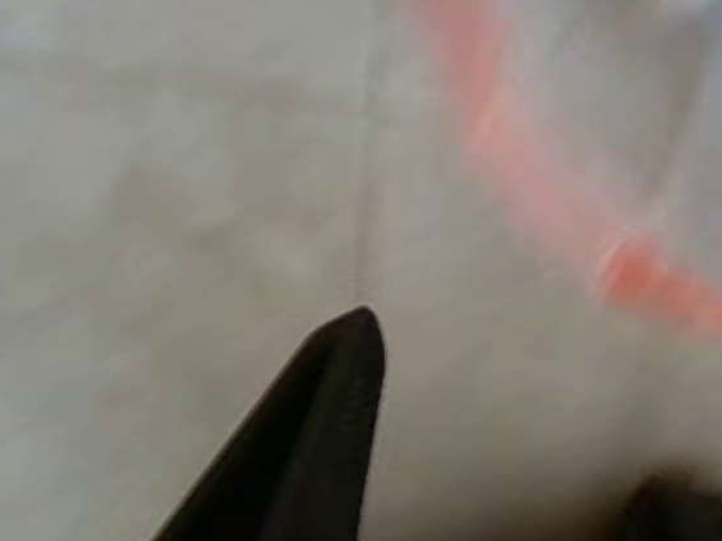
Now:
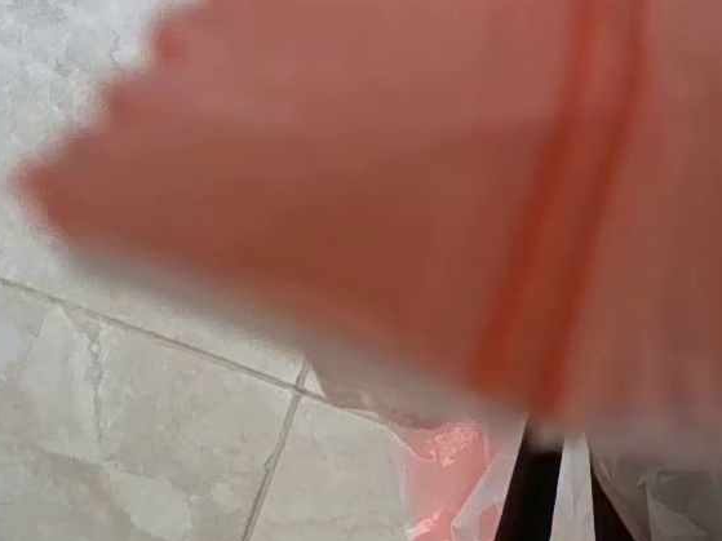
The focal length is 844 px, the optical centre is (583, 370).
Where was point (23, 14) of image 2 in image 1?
out of view
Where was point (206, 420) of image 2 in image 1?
[305, 163]
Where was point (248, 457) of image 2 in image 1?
[349, 190]
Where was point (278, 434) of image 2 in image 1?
[368, 161]
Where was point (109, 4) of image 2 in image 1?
out of view
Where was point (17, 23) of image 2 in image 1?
out of view
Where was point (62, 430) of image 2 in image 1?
[192, 205]
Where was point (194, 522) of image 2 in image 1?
[320, 263]
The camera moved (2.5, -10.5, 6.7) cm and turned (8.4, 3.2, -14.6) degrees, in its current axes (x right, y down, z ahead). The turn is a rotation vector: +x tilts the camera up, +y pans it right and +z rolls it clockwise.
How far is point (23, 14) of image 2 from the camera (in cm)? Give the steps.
In image 1: out of view, so can't triangulate
Depth by eye ~ 31.7 cm
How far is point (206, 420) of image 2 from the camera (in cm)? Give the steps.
In image 1: (305, 163)
Lens distortion: small
Corrected for the turn = (305, 163) rotated by (-8.4, -3.2, 14.6) degrees = (307, 219)
Disparity in y = 219 - 420 = -201 px
Pixels from centre = 219 - 370 = -151 px
Depth = (focal length * move down - pixels from centre * move ahead) / disparity = (844 * (-10.5) - (-151) * 6.7) / (-201) = (-8862 - (-1011.7)) / (-201) = -7850.3 / (-201) = 39.1 cm
